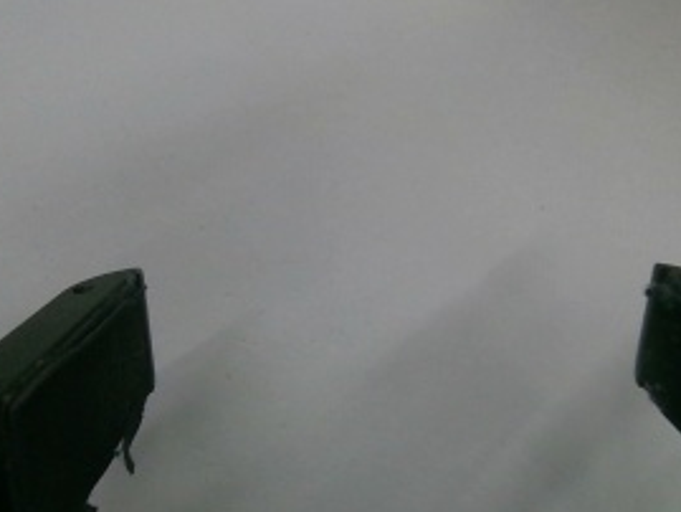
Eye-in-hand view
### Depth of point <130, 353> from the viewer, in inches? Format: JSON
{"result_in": 3.2}

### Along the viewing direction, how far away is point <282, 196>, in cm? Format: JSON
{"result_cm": 13.8}

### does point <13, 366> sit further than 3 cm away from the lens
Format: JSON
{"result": true}

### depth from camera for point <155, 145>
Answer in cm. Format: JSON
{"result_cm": 14.4}

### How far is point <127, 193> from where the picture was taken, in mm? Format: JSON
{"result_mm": 136}

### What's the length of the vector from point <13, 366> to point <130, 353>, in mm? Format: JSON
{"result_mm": 21}

